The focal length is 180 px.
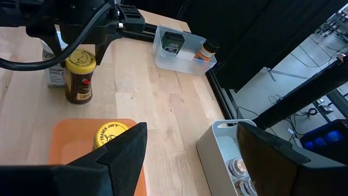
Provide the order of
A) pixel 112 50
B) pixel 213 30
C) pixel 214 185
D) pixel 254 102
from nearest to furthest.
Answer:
pixel 214 185 < pixel 112 50 < pixel 213 30 < pixel 254 102

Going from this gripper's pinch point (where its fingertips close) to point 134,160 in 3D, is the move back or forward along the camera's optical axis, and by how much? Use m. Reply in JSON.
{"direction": "back", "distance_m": 0.026}

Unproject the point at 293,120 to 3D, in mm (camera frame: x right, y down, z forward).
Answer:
(1576, 283, 2341)

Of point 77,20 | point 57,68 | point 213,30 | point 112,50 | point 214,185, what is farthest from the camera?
point 213,30

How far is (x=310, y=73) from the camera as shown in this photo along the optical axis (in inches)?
145.36

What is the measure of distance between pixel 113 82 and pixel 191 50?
32.1cm

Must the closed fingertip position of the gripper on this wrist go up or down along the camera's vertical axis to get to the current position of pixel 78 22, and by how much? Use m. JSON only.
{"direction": "up", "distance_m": 0.098}

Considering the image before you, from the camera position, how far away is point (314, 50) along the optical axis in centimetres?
435.0

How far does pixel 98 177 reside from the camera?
5.3 cm

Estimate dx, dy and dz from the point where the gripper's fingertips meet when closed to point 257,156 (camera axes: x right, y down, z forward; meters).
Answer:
(0.028, 0.009, -0.026)

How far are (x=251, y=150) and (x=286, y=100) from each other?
154.5cm

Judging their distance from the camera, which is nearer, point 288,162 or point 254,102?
point 288,162

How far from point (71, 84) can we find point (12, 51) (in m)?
0.172

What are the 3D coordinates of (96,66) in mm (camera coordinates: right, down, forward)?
(-190, -77, 426)

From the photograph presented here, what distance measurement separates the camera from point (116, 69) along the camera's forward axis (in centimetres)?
44.7

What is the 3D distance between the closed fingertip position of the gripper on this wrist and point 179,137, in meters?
0.308

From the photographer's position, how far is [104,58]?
1.484 ft

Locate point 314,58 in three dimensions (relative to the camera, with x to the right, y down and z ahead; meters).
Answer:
(3.160, -0.903, 3.969)

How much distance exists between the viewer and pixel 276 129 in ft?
6.793

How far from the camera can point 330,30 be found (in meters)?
4.400

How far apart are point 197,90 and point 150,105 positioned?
167 millimetres

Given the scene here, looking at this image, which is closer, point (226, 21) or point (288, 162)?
point (288, 162)

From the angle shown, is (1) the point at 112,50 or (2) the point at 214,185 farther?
(1) the point at 112,50

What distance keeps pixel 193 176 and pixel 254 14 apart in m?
1.296

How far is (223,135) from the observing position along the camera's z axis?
45.2cm

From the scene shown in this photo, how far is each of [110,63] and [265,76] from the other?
9.182 ft

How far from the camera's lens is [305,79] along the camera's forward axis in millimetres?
3455
